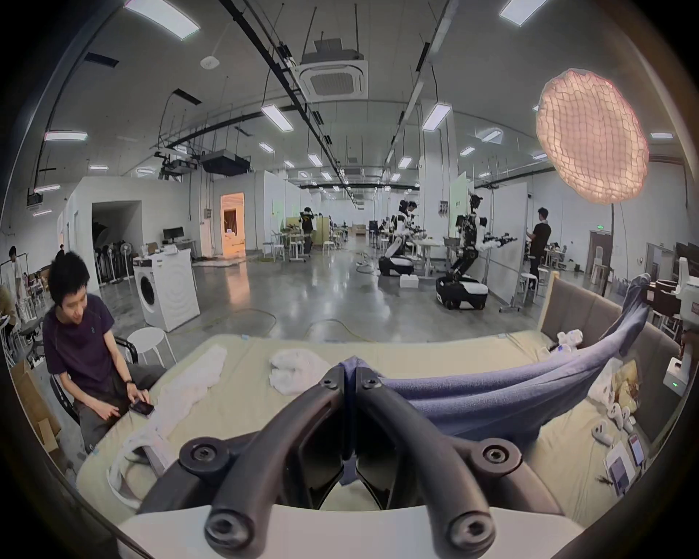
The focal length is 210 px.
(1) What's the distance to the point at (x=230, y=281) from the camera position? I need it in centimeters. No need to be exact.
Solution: 363 centimeters
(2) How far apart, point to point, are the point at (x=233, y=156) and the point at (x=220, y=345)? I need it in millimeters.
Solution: 6524 millimeters
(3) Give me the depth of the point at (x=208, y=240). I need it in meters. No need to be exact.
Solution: 5.98 meters
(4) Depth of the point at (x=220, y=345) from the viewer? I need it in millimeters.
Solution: 883 millimeters
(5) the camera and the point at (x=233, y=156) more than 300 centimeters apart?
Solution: Yes
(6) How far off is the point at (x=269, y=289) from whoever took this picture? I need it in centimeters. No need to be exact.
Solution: 324 centimeters
